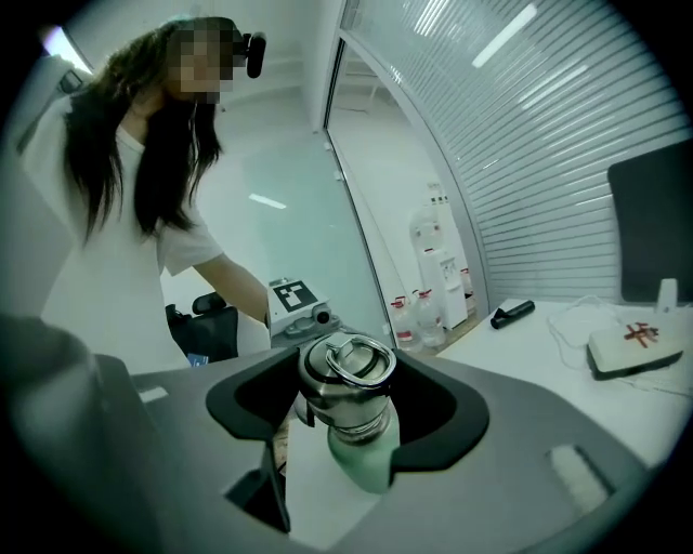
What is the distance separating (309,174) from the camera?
1311 mm

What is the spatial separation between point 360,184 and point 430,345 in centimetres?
180.4

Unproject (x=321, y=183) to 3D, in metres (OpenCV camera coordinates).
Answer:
(-0.226, -0.752, 1.316)

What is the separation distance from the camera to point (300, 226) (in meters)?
1.319

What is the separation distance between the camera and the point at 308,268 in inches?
52.60

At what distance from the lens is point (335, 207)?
4.353 feet

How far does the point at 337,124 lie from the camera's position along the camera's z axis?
1.647 metres

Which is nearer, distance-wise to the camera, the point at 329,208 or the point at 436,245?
the point at 329,208

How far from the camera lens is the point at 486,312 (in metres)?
0.423

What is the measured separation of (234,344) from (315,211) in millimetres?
1257

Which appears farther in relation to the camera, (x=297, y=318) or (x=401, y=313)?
(x=401, y=313)

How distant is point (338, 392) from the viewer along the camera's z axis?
8.0 centimetres

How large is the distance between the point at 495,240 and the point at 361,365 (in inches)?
20.37

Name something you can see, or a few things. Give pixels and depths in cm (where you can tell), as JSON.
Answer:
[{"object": "steel lid", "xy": [348, 382], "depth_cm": 8.1}, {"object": "pale green bottle", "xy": [366, 460]}]

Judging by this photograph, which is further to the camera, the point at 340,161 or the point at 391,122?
the point at 391,122

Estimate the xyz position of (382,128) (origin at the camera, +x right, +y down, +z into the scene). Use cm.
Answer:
(48.7, -192.6, 178.1)

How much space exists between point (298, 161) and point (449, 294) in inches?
77.14

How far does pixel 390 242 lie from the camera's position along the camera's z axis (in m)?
1.673
